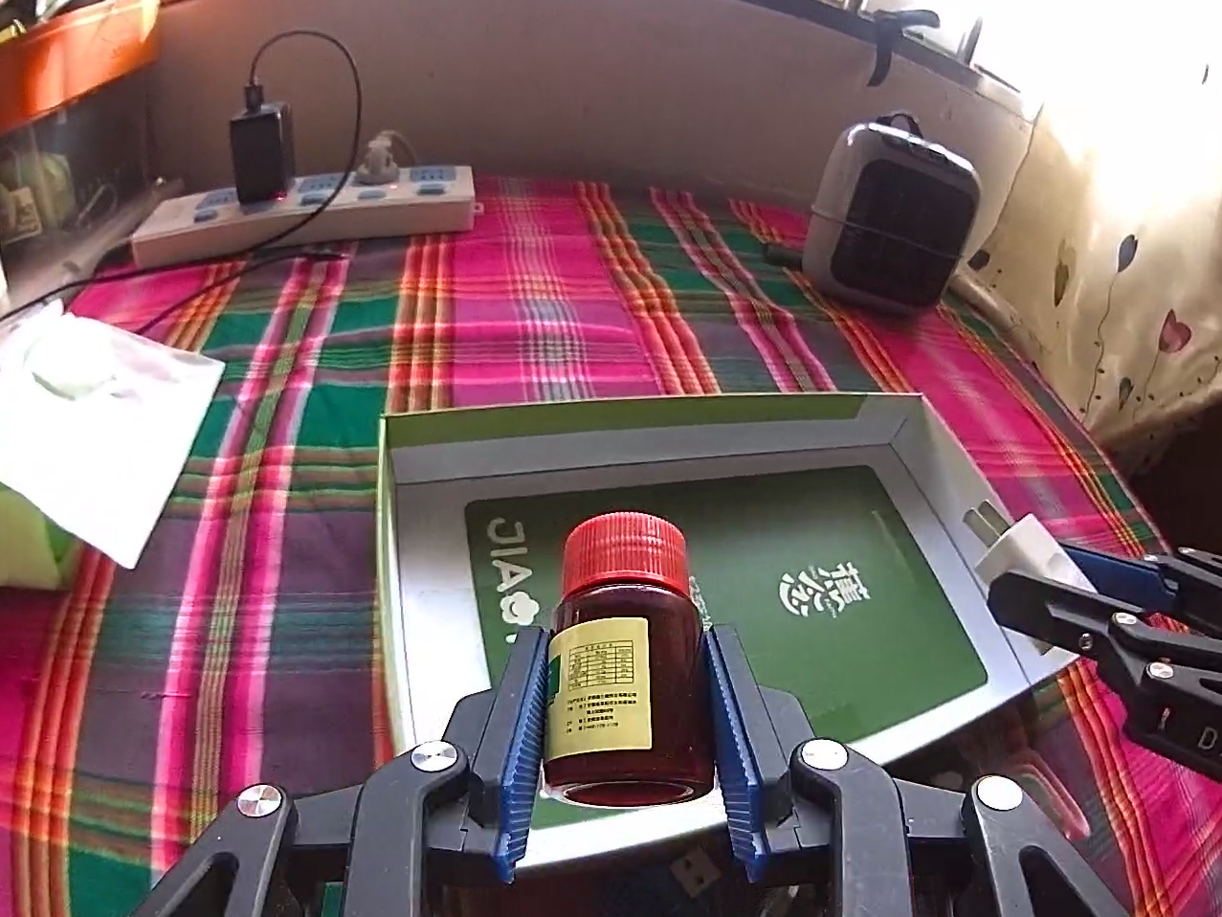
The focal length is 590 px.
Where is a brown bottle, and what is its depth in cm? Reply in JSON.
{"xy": [631, 727], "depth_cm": 9.2}
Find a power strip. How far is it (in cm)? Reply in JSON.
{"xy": [433, 196], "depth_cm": 34.3}
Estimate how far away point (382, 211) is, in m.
0.333
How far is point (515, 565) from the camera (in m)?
0.199
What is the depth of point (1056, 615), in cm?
13.3
